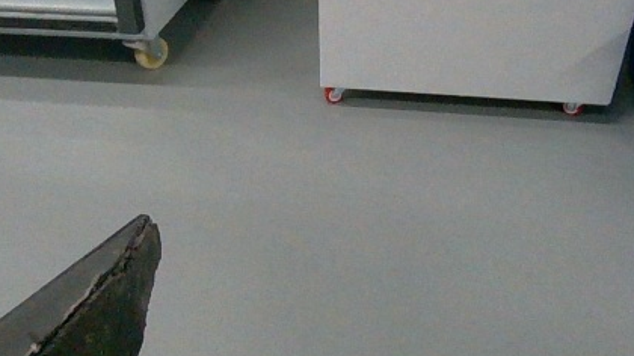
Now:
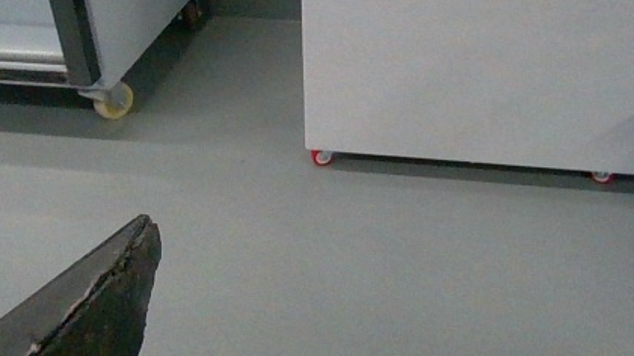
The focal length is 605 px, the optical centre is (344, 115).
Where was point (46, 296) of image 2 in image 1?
on the gripper
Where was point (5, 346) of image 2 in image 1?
on the gripper
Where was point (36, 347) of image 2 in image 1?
on the gripper
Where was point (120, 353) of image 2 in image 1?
on the gripper
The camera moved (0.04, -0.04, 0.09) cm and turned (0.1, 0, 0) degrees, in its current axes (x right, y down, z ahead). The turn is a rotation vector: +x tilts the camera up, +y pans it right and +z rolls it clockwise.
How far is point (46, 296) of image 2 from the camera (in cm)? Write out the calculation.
In image 1: it moves with the camera, so can't triangulate
Depth by eye ≈ 7.7 cm
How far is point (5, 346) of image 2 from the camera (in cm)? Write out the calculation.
In image 1: it moves with the camera, so can't triangulate
Depth by eye ≈ 6.8 cm
